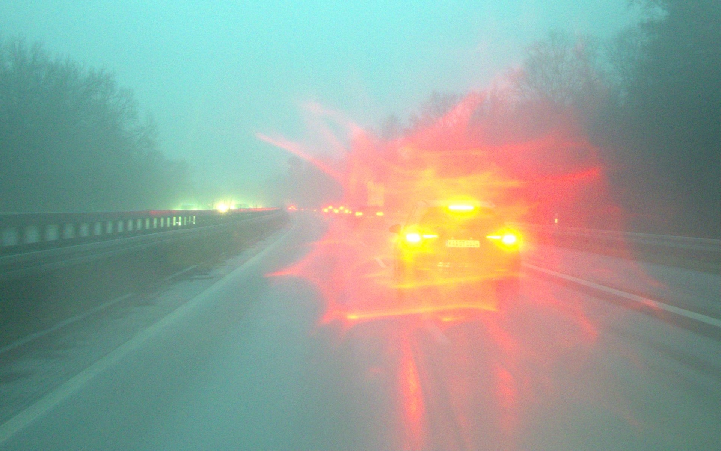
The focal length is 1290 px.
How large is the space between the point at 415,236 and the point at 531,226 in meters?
1.63

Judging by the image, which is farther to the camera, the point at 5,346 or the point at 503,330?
the point at 503,330

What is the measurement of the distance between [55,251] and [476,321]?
6.47m

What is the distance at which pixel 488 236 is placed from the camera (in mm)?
17984

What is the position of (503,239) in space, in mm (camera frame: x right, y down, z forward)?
(2033, 267, 18013)

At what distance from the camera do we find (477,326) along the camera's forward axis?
18.1 m

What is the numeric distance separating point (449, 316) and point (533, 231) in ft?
5.49

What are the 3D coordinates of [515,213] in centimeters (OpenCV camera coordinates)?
(219, -10, 1792)

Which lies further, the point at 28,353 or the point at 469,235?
the point at 469,235

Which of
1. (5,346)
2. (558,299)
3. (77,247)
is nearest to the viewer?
(5,346)

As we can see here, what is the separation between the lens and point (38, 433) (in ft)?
29.5

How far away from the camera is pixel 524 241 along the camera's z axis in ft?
58.9

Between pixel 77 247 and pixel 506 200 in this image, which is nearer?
pixel 506 200

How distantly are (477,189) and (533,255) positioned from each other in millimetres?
1194

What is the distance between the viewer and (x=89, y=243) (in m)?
22.2

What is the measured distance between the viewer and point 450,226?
59.2 ft

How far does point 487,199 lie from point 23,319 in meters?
6.81

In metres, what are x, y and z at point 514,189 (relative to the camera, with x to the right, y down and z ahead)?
(2.18, -0.43, 17.96)

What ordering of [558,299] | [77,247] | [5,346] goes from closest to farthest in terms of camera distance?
[5,346] < [558,299] < [77,247]

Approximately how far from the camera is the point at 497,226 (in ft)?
59.0

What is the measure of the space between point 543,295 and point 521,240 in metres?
0.83

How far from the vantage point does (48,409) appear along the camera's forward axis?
9.59 metres

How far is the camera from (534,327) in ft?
58.7
